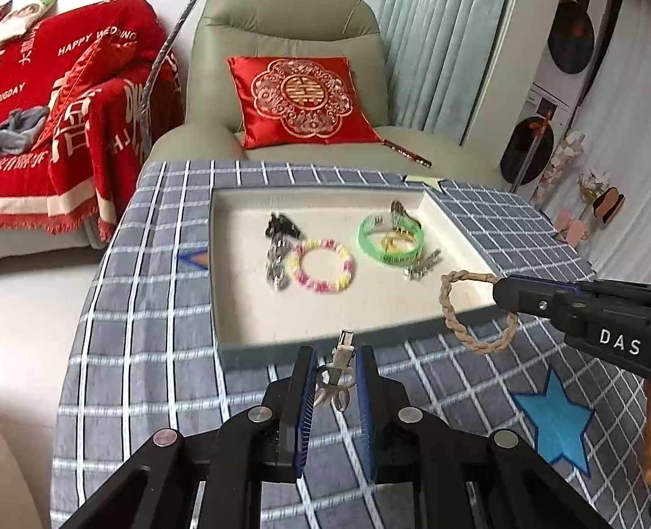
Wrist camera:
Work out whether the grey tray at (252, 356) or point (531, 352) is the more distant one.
point (531, 352)
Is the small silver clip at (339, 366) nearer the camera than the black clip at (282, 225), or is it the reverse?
the small silver clip
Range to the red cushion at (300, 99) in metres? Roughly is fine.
0.81 m
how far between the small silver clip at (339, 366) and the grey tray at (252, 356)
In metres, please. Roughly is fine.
0.09 m
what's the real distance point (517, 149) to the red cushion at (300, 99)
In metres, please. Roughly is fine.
1.29 m
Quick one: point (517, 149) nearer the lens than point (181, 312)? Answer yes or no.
no
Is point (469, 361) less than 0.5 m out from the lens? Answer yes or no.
yes
